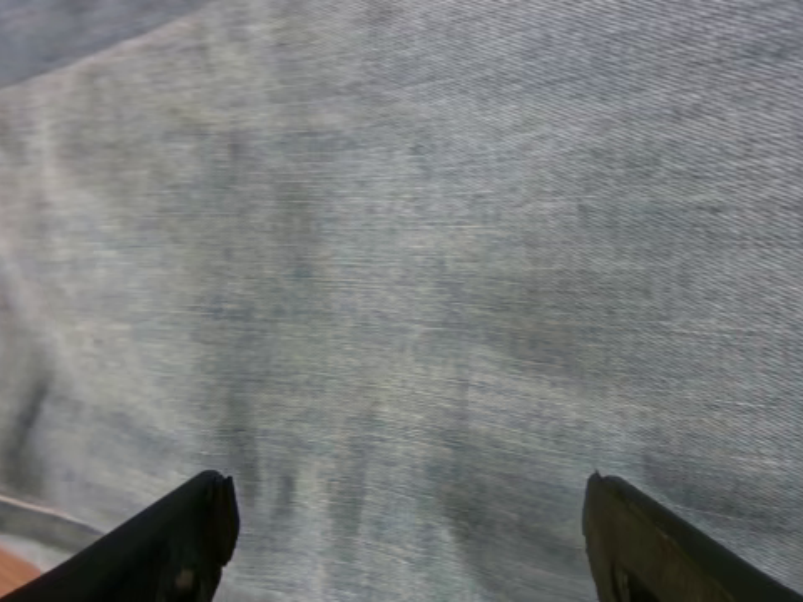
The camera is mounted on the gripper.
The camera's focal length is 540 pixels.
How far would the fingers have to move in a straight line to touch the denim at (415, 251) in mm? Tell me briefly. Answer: My estimate: 74 mm.
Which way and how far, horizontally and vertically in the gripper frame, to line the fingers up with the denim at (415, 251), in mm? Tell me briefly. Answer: The gripper should go 1 mm right and 20 mm up.
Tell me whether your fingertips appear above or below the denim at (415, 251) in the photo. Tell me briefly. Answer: The fingertips appear below the denim at (415, 251) in the photo.
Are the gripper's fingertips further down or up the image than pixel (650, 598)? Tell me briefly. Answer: The gripper's fingertips are further up in the image.
